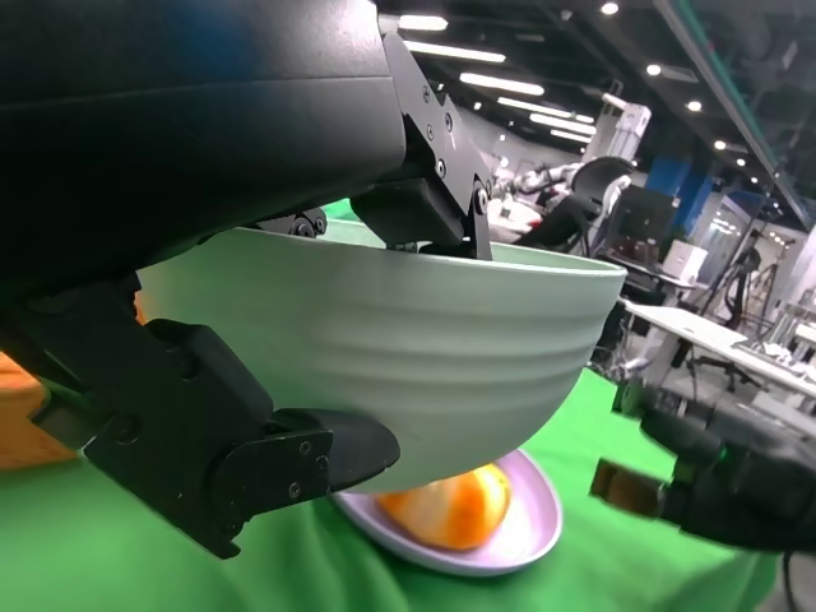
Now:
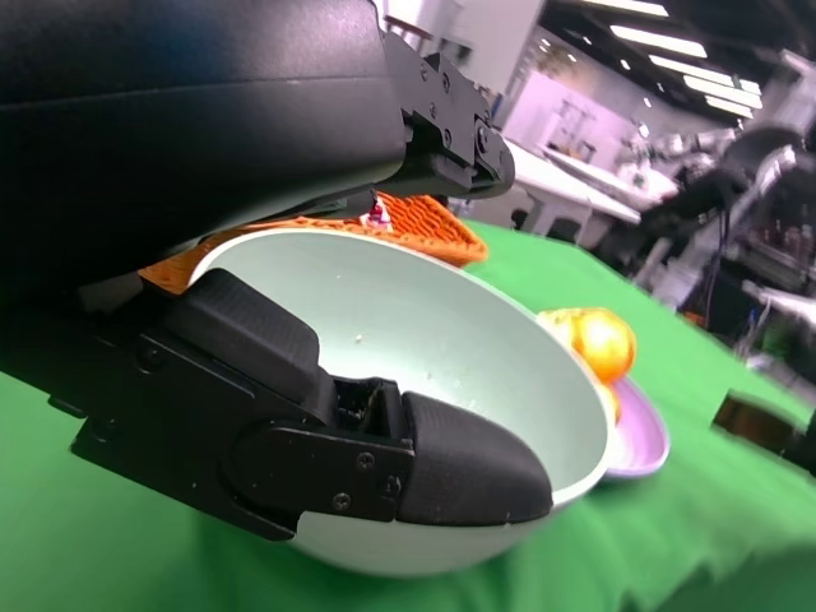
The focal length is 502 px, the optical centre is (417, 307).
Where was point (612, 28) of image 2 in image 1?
[462, 75]
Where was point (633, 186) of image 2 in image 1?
[501, 219]
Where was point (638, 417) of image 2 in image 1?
[529, 486]
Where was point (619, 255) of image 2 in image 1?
hidden
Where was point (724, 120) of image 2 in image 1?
[569, 148]
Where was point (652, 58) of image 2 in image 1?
[499, 99]
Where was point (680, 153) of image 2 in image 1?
[535, 187]
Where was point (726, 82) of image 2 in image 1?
[564, 115]
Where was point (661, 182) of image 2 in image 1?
[525, 212]
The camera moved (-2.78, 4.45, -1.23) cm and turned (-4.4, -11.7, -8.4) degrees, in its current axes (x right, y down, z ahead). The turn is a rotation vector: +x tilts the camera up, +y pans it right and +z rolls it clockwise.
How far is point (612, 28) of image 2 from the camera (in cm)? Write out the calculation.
Match in image 1: (462, 75)
Lens distortion: small
With the camera's turn undone = (462, 75) rotated by (4.4, 11.7, 8.4) degrees = (613, 31)
Parallax in y = 31 - 28 = 3 px, too small to triangulate
Estimated depth ~ 433.7 cm
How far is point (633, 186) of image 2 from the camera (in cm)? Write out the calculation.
Match in image 1: (501, 219)
Lens distortion: small
With the camera's turn undone = (501, 219) rotated by (4.4, 11.7, 8.4) degrees = (630, 194)
Parallax in y = 194 - 186 = 8 px, too small to triangulate
Estimated depth ~ 243.1 cm
